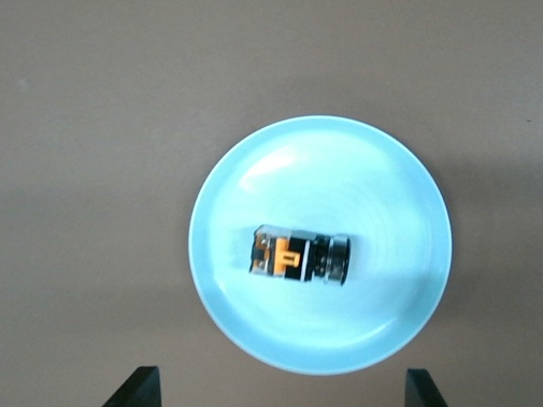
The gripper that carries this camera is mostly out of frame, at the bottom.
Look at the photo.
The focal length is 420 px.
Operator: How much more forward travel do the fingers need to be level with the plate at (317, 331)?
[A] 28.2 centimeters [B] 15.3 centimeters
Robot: B
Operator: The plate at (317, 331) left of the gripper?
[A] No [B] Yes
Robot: A
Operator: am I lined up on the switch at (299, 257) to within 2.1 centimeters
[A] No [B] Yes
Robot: A
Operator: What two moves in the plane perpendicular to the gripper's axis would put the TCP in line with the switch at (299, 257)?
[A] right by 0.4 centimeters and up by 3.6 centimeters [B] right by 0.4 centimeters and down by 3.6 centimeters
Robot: A
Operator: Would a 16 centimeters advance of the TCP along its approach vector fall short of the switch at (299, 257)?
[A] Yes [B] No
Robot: B
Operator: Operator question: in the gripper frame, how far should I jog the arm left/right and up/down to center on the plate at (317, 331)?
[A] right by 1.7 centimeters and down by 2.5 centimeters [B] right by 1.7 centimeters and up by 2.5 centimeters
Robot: A
